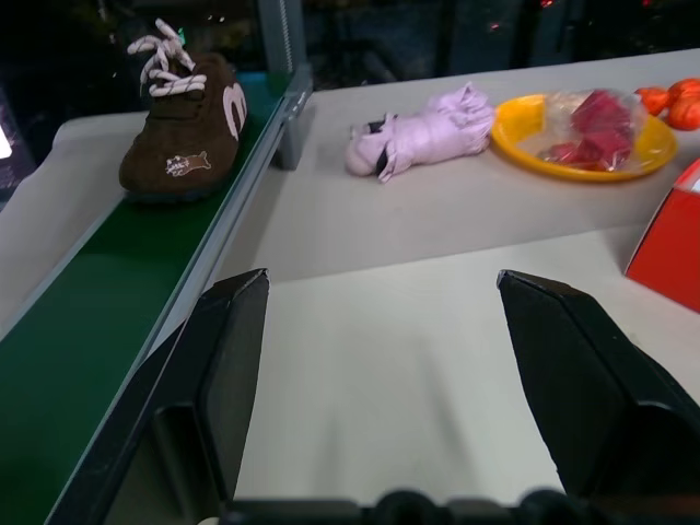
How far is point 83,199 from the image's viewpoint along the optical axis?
1.385 ft

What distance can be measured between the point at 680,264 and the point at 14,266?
19.81 inches

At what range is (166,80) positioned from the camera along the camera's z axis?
0.338 meters

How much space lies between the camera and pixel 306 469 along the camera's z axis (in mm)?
229

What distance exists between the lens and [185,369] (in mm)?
63

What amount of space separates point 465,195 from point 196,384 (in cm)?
37.7

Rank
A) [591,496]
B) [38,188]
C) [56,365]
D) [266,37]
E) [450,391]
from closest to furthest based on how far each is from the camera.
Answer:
1. [591,496]
2. [56,365]
3. [450,391]
4. [38,188]
5. [266,37]

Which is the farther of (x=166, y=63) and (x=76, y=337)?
(x=166, y=63)

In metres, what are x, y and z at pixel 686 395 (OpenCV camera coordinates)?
(0.049, 0.019, 0.062)

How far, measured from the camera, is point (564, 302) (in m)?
0.078

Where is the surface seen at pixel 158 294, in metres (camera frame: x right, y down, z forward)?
(-0.105, 0.018, 0.234)

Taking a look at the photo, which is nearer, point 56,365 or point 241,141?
point 56,365

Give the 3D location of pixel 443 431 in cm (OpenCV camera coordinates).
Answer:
(5.2, 9.5, 24.0)

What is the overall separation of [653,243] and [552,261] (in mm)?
68

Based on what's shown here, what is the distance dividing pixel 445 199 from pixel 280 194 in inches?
6.24

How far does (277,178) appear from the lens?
44.3cm

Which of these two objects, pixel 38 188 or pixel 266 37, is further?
pixel 266 37

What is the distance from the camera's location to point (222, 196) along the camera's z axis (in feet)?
1.005

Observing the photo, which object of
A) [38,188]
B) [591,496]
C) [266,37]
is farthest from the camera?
[266,37]

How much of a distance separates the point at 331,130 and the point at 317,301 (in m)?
0.264

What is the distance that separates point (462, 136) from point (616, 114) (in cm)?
15.2

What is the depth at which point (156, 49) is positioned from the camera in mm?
341

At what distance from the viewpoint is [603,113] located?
425 mm
